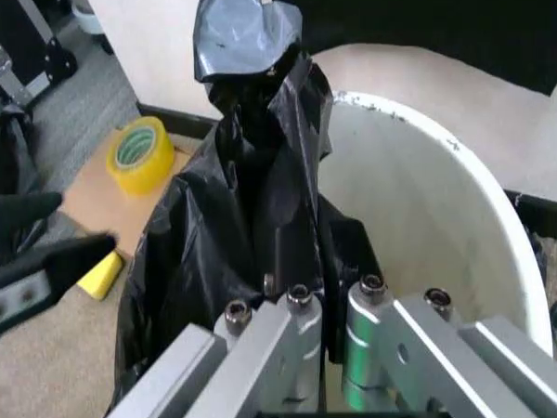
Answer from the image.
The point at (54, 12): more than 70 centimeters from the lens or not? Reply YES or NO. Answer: YES
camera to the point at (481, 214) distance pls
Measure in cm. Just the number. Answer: 18.8
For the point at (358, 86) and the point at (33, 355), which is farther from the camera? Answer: point at (33, 355)
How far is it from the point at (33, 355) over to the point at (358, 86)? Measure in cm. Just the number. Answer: 67.7
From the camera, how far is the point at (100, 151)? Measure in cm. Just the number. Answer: 70.2
